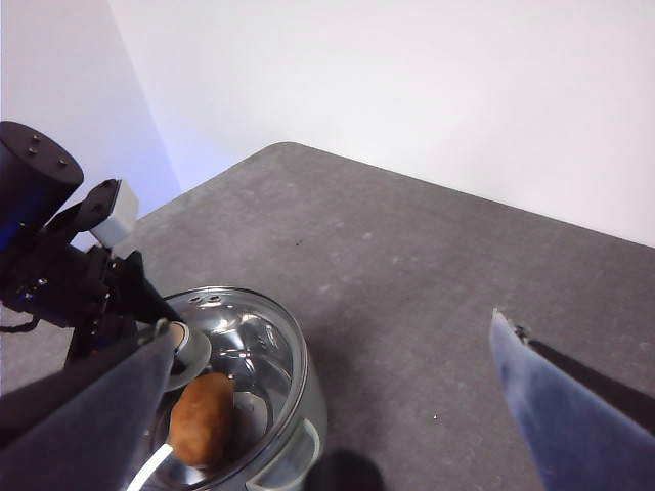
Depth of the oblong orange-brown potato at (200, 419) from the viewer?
About 44.2 centimeters.

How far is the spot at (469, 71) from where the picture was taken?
About 73.8 centimeters.

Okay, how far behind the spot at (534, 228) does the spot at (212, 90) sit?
About 47.8 centimeters.

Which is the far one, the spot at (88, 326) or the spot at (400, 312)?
The spot at (400, 312).

